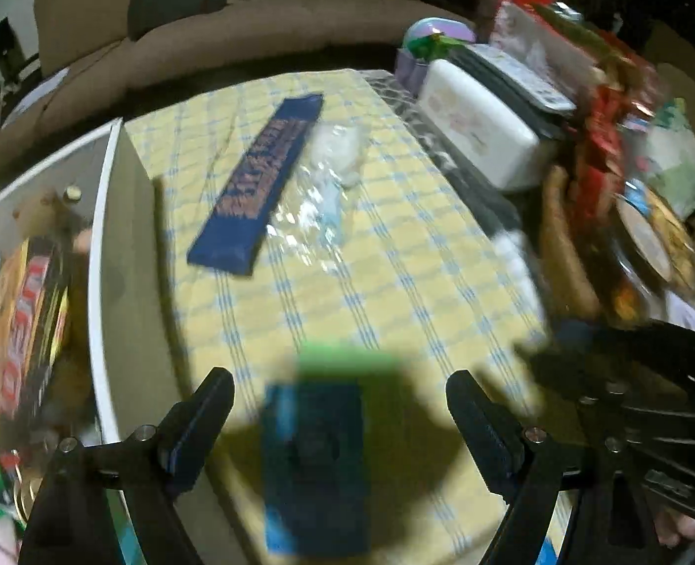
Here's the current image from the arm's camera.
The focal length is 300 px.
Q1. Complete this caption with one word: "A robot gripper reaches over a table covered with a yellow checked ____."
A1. tablecloth

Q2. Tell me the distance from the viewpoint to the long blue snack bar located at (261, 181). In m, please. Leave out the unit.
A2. 0.270

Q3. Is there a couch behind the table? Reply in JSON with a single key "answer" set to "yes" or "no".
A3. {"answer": "yes"}

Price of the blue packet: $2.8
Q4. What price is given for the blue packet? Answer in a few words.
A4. $2.8

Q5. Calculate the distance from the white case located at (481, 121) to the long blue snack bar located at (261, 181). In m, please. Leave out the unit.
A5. 0.242

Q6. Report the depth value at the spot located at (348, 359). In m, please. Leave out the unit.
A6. 0.217

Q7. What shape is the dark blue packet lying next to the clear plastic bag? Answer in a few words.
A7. A long, thin rectangle

